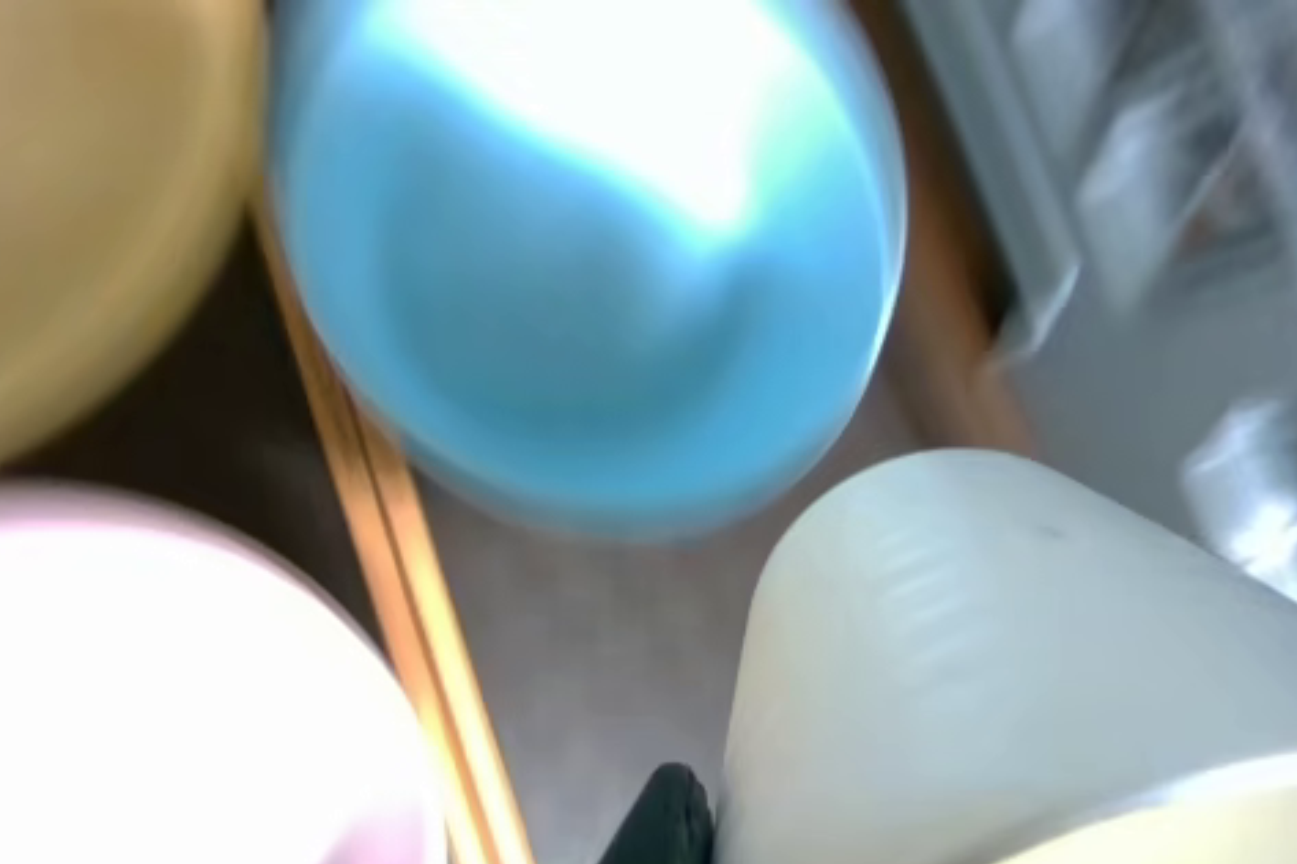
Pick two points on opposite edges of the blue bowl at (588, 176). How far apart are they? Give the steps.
Physical size ≈ 12.0 cm
Opposite edges: (294, 268), (898, 268)
Size in the image = 898 - 294 = 604 px
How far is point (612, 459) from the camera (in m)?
0.207
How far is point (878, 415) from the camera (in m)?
0.249
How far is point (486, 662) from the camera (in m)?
0.207
